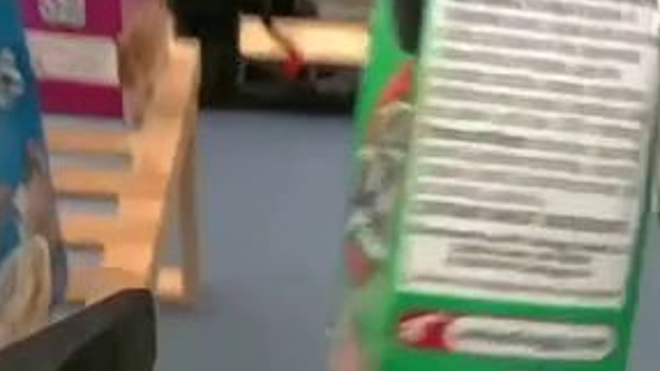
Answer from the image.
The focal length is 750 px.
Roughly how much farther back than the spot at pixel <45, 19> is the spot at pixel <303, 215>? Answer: 10.0 inches
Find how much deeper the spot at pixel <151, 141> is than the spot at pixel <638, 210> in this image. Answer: 7.6 inches
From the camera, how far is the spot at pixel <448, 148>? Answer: 4.4 inches
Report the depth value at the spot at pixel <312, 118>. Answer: 24.9 inches
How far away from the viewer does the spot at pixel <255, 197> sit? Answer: 21.4 inches
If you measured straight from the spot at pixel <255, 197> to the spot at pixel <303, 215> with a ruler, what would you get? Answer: 1.5 inches
